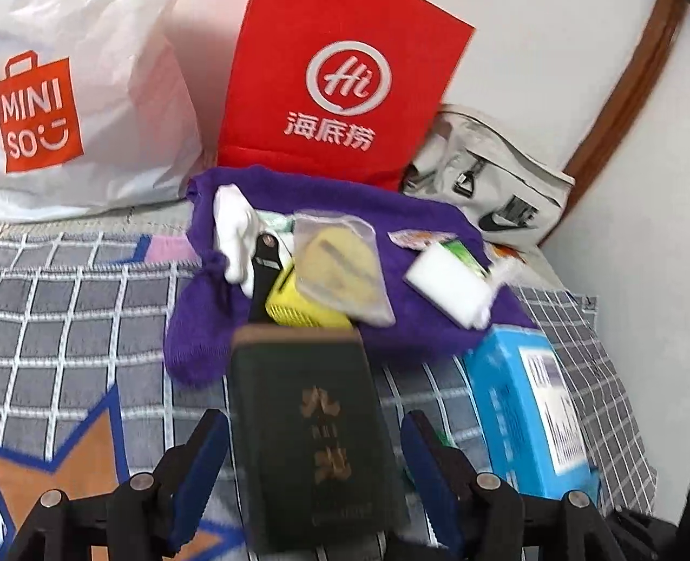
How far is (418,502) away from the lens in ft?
0.633

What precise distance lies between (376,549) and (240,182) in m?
0.338

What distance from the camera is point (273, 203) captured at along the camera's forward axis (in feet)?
1.114

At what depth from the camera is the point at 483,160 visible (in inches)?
16.32

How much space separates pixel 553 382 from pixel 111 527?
323 mm

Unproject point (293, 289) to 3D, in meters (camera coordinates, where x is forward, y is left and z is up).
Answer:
(0.237, 0.037, -0.007)

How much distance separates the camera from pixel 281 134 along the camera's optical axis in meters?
0.328

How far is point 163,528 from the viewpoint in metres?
0.051

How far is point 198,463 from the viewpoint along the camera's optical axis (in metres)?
0.076

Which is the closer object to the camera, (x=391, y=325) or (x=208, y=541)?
(x=208, y=541)

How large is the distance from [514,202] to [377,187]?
0.226 metres

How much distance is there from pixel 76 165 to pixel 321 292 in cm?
22.8

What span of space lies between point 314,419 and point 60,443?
16.2 cm

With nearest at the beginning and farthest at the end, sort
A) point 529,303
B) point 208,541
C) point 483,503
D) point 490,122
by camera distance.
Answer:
point 483,503
point 208,541
point 490,122
point 529,303

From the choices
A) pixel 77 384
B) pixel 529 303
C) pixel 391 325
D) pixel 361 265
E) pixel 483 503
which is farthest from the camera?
pixel 529 303

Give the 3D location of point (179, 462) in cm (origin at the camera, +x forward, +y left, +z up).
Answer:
(7.2, 4.4, -4.8)

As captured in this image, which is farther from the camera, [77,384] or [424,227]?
[424,227]

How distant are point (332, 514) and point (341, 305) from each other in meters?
0.149

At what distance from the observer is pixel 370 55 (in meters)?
0.276

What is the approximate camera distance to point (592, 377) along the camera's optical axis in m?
0.387

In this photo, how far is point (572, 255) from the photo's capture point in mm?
657

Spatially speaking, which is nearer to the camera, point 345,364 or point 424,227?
point 345,364

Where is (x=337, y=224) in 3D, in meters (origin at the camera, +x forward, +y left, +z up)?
(0.295, 0.006, 0.050)
